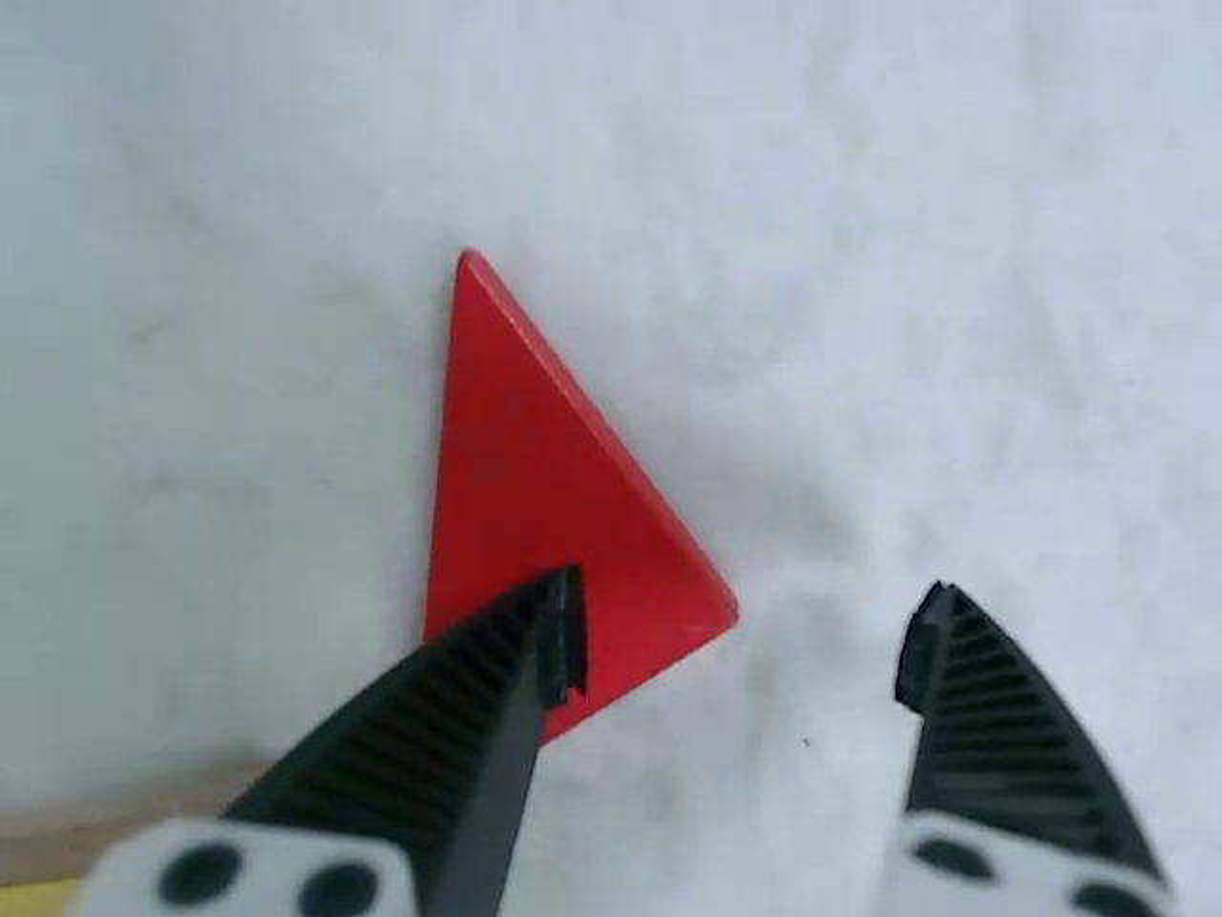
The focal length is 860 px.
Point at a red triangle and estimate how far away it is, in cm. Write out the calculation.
Pixel: (541, 488)
Edge pixels: (430, 564), (611, 430)
Size in the image = √((611 - 430)² + (564 - 430)²) = 225 px
Real size ≈ 3.7 cm
Distance from the camera = focal length · real size / size in the image = 860 · 3.7 / 225 = 14.1 cm
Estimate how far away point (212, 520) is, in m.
0.148
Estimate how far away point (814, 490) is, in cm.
13.9
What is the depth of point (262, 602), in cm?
15.2
